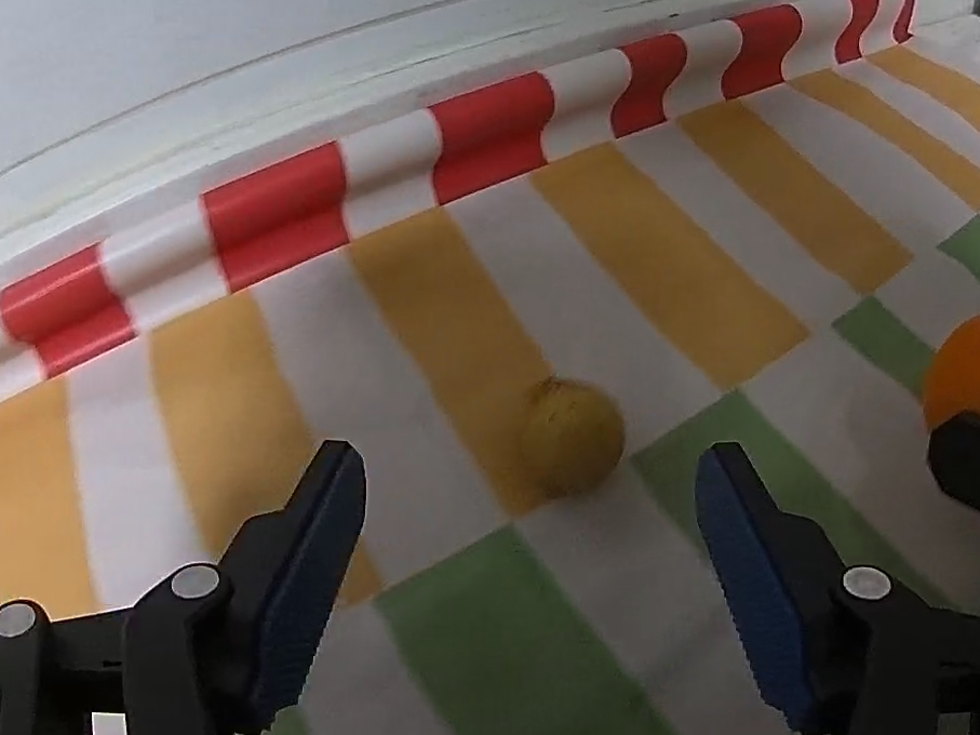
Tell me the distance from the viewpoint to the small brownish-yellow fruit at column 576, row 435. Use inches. 5.7 in
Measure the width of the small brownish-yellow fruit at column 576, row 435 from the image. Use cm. 2.3 cm
